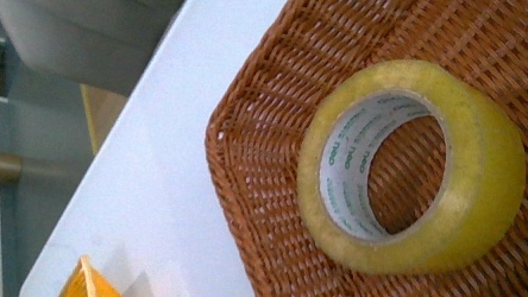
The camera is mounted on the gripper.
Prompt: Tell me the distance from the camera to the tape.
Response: Roughly 0.210 m from the viewpoint.

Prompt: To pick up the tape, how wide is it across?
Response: That'd be about 0.116 m.

